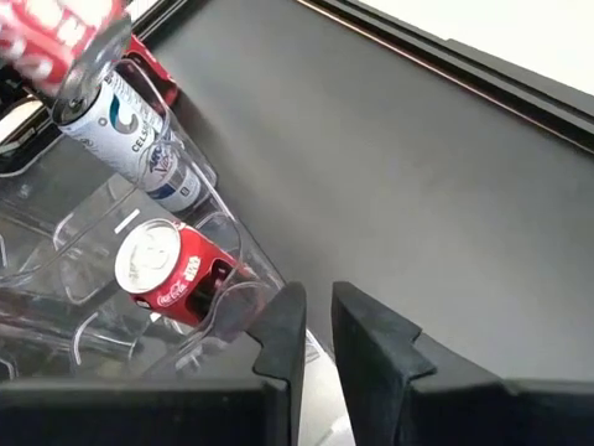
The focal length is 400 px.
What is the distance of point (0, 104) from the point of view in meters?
2.467

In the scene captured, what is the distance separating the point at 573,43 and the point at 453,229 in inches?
56.56

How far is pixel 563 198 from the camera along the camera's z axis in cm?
31.1

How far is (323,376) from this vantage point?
1.029ft

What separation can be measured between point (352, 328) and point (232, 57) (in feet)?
1.781

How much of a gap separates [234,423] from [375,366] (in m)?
0.042

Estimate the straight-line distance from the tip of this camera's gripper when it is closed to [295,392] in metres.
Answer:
0.045

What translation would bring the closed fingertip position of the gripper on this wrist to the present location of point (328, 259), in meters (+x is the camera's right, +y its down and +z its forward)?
(0.022, 0.014, 0.251)

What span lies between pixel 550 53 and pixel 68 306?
160.2 centimetres

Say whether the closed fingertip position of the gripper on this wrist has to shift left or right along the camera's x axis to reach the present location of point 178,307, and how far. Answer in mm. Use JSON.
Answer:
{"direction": "left", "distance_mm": 85}

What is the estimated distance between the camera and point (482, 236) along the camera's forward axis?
1.054 ft

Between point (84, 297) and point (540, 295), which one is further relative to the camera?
point (84, 297)

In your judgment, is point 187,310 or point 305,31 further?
point 305,31

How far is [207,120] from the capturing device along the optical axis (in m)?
0.512

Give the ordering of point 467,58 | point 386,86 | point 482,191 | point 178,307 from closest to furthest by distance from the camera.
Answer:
1. point 178,307
2. point 482,191
3. point 467,58
4. point 386,86

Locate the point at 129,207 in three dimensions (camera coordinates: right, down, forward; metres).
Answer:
(-0.209, -0.019, 0.488)

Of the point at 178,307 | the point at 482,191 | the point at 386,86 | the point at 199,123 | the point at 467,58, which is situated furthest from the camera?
the point at 199,123

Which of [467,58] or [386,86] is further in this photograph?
[386,86]

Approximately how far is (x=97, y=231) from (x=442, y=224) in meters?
0.401

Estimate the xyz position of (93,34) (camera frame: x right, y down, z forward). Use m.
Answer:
(-0.113, -0.105, 0.216)

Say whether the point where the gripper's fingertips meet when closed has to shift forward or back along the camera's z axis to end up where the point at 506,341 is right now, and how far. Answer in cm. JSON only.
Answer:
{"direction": "forward", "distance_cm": 17.3}

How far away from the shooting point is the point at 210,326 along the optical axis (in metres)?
0.278

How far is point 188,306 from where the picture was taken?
0.267m

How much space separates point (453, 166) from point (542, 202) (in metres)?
0.075

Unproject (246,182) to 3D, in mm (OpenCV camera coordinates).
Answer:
(-55, -44, 437)

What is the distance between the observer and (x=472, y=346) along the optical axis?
0.949 feet

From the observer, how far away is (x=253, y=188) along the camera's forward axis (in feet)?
1.413
